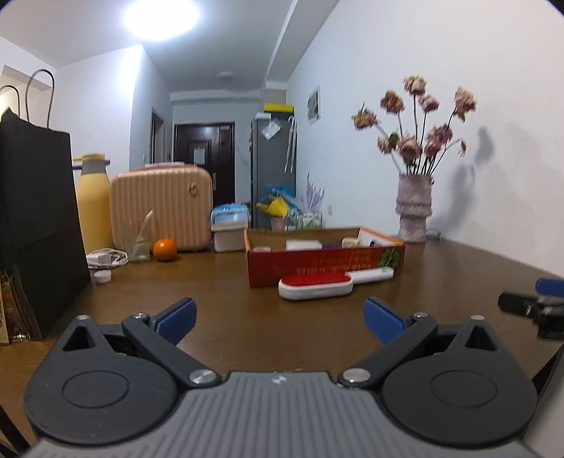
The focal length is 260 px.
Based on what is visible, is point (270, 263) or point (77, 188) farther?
point (77, 188)

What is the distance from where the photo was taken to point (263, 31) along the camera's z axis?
2263 mm

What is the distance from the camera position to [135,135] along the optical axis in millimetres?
2522

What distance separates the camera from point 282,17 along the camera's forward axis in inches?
77.86

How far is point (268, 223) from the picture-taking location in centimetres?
330.5

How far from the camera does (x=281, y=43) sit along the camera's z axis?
7.716 feet

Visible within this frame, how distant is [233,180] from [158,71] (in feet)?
8.011

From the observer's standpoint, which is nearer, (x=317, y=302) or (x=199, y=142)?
(x=317, y=302)

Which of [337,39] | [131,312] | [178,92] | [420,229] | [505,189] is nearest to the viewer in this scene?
[131,312]

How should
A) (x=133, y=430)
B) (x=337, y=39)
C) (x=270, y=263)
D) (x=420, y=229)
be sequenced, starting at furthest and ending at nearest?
(x=337, y=39), (x=420, y=229), (x=270, y=263), (x=133, y=430)

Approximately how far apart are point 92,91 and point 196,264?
3.052 meters

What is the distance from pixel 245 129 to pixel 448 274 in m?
4.753

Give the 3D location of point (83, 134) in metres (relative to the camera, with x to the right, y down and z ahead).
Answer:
(-2.251, -1.142, 2.196)

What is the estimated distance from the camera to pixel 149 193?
0.639 meters

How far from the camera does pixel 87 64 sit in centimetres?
202.2

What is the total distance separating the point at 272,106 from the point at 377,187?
2.348 m

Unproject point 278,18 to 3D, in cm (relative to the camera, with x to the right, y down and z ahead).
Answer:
(-3.1, -219.7, 199.7)

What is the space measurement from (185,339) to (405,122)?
4.162 ft

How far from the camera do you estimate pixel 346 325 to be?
13.25 inches

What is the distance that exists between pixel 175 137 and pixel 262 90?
6.081ft

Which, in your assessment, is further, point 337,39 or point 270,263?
point 337,39

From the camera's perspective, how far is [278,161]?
321.0 centimetres

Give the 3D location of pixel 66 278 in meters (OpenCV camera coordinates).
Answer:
(-0.381, 0.078, 0.348)
